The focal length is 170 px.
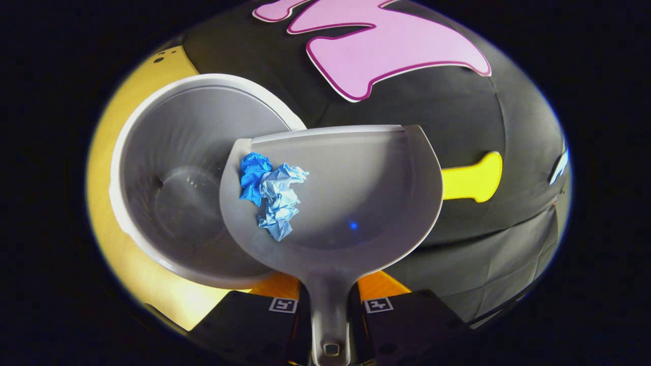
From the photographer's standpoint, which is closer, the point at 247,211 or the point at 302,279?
the point at 302,279

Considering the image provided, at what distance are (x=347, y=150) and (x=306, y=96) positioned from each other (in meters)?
0.168

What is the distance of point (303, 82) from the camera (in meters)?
0.221

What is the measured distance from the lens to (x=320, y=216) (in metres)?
0.160

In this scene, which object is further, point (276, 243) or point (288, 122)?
point (288, 122)

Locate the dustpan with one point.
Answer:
[356,203]

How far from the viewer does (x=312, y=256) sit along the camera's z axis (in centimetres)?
13.2

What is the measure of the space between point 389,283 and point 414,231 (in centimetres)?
5.8

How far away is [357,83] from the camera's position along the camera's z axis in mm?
194

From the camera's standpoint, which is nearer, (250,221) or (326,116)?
(250,221)

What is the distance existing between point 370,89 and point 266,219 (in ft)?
0.798

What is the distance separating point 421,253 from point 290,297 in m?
0.597

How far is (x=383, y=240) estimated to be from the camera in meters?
0.137

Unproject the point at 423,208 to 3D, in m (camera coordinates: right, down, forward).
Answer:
(0.089, 0.022, 0.130)

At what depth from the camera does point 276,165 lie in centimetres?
17.5

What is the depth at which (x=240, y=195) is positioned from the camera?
0.156 meters

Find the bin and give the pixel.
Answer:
[168,178]

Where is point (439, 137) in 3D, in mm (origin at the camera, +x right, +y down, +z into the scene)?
(198, -98, 222)

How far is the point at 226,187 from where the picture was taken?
142 millimetres
